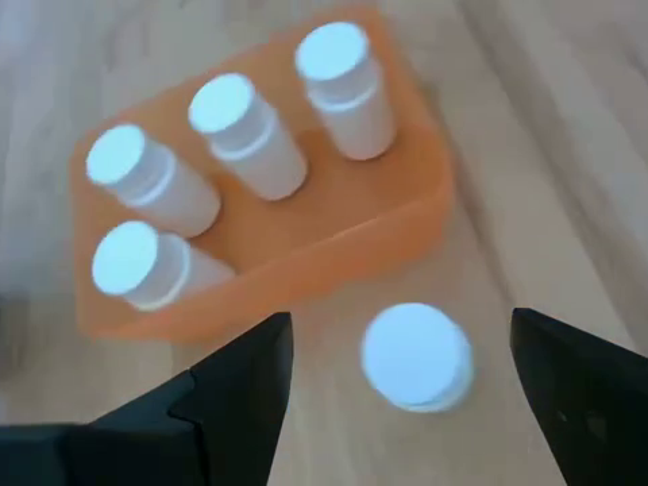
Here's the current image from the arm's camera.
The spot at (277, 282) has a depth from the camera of 8 inches.
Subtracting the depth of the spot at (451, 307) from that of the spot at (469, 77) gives 2 inches.
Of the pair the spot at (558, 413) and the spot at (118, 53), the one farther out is the spot at (118, 53).
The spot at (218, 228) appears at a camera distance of 11 inches.
